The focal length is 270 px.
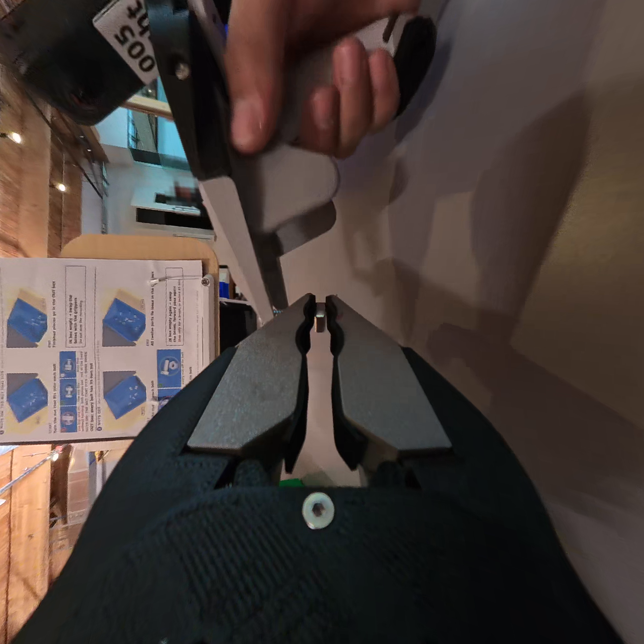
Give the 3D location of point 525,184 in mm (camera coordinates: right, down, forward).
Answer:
(85, -58, 113)

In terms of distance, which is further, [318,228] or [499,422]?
[318,228]

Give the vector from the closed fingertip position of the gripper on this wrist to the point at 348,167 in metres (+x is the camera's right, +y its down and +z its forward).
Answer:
(0.025, -0.130, 0.099)

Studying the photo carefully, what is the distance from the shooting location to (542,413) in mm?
108

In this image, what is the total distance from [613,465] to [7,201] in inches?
237.53

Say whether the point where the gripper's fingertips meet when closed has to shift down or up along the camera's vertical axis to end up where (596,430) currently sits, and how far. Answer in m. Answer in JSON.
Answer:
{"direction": "down", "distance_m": 0.052}

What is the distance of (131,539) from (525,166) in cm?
17.1

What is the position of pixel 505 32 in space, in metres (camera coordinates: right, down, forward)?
(0.081, -0.128, 0.119)

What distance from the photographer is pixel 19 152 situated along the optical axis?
3.973 metres

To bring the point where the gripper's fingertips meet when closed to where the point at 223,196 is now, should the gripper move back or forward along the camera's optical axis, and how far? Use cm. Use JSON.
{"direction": "back", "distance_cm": 4.2}

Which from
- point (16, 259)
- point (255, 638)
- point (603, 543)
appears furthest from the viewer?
point (16, 259)

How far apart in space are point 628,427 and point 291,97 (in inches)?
7.32

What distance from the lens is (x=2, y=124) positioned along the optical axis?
11.913ft

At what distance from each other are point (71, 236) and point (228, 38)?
22.382 feet

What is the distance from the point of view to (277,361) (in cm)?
8.9

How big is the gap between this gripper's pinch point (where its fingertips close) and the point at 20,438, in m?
0.566

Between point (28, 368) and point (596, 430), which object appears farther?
point (28, 368)

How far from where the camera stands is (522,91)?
0.113 meters

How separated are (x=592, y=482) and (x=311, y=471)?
1.026 ft

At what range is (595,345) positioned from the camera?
3.67 inches

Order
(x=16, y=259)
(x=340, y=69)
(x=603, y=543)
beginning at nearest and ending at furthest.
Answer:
(x=603, y=543) → (x=340, y=69) → (x=16, y=259)

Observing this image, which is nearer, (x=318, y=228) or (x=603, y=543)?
(x=603, y=543)

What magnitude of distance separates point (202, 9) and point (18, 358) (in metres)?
0.551

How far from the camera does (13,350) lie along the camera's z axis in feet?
1.360

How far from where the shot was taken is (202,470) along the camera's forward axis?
0.060 m

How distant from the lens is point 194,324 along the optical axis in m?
0.440

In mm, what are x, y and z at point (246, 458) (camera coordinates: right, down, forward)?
(-18, 32, 63)
